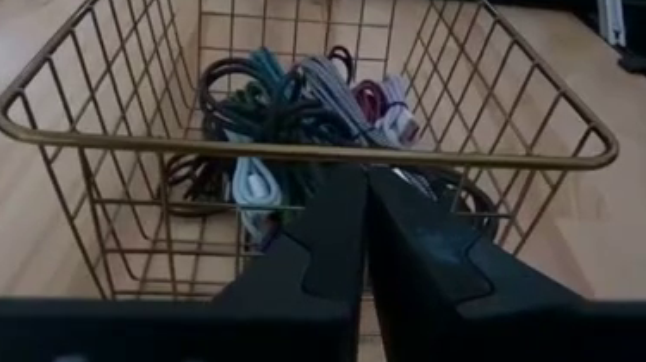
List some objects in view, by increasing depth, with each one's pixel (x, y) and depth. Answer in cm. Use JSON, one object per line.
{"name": "bundled cable", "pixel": [252, 185], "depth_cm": 30.6}
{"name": "bundled cable", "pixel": [200, 176], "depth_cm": 34.2}
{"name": "bundled cable", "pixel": [397, 123], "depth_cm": 39.6}
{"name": "bundled cable", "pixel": [369, 95], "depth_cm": 43.3}

